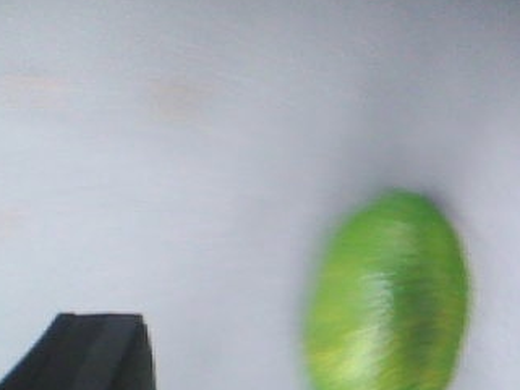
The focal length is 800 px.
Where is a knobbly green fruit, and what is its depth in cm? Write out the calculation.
Position in the image: (384, 327)
Endpoints: (311, 299), (460, 336)
Size in the image = sqrt((460 - 311)^2 + (336 - 299)^2) = 154 px
Actual size ≈ 5.4 cm
Distance = focal length * actual size / size in the image = 800 * 5.4 / 154 = 28.1 cm
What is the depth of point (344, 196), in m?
0.293
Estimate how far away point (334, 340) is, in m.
0.272
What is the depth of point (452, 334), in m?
0.278
